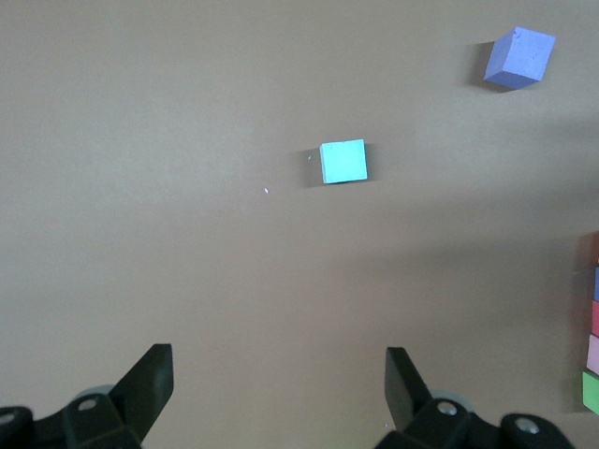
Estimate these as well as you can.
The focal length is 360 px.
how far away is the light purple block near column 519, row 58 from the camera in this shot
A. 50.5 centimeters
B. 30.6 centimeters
A
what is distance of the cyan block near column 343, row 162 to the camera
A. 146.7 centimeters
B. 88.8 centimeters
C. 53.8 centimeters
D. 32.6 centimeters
C
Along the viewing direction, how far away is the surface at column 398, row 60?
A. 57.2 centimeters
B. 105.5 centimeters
A
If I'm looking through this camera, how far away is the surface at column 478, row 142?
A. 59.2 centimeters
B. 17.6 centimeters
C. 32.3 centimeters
A
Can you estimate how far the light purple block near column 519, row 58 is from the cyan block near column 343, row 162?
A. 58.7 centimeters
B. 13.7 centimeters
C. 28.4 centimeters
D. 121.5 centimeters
C
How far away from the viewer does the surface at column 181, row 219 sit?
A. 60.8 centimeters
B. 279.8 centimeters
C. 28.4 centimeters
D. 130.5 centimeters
A
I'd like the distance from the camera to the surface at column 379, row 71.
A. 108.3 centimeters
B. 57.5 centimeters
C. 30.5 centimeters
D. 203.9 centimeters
B
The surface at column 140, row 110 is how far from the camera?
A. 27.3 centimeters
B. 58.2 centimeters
B
